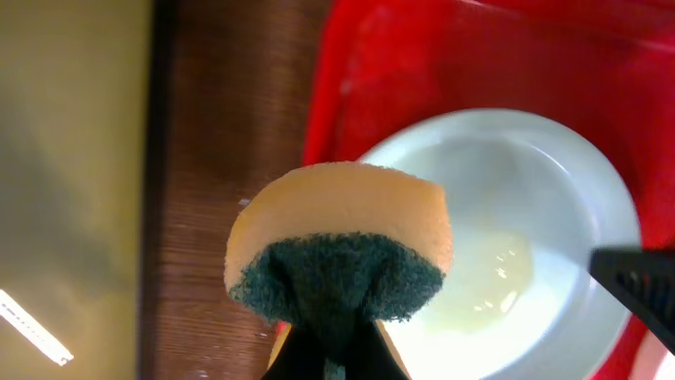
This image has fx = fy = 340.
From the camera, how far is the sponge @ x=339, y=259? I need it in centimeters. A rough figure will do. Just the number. 7
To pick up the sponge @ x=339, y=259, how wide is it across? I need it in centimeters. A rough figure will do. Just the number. 5
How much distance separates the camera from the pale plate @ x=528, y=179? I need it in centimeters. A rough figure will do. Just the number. 19
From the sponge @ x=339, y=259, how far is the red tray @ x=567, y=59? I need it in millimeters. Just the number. 179
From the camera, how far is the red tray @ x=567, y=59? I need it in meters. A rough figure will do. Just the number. 0.18
